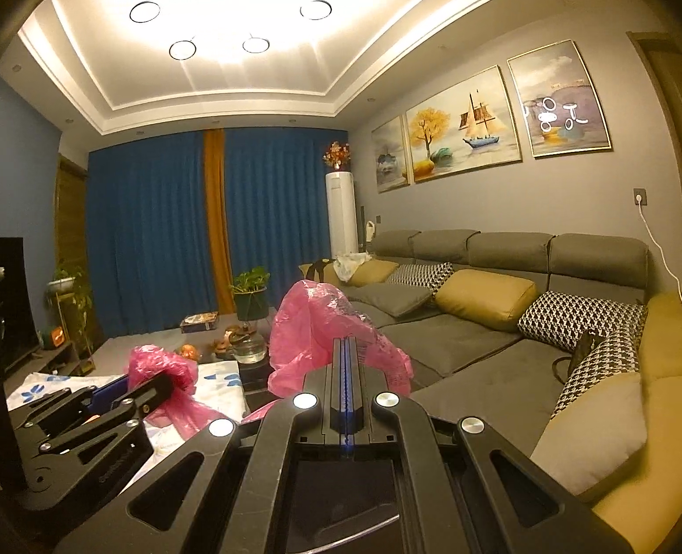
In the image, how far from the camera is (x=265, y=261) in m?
3.291

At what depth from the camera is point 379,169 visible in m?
2.985

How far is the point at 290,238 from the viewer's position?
338.8cm

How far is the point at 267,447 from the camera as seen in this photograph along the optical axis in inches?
2.29

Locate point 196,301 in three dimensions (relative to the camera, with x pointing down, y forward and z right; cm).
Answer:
(29.6, 297.5, -175.8)

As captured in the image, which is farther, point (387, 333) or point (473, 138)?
point (473, 138)

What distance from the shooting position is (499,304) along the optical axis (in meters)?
1.240

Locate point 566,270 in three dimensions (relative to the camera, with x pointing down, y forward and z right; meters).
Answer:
(-0.040, 1.098, 1.217)

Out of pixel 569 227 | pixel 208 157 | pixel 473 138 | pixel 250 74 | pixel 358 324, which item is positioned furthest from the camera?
pixel 208 157

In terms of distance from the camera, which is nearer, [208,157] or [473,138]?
[473,138]

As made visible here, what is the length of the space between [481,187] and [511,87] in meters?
0.840

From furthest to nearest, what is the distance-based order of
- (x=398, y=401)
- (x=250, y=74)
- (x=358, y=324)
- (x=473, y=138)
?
(x=250, y=74), (x=473, y=138), (x=358, y=324), (x=398, y=401)

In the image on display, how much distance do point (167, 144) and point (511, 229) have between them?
3.713 metres

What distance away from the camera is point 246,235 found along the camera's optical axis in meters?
3.167

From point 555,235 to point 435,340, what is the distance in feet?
3.405

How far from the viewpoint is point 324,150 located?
341.8cm

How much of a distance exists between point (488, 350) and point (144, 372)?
4.117 feet

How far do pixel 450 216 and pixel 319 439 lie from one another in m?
2.343

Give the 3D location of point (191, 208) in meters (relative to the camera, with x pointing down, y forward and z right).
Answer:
(-0.829, 2.841, -1.787)

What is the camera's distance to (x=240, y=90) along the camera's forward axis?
2.349m

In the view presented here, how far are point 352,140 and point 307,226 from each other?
138.2 centimetres

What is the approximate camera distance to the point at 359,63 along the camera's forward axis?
2.073 metres

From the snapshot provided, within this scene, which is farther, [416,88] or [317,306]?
[416,88]
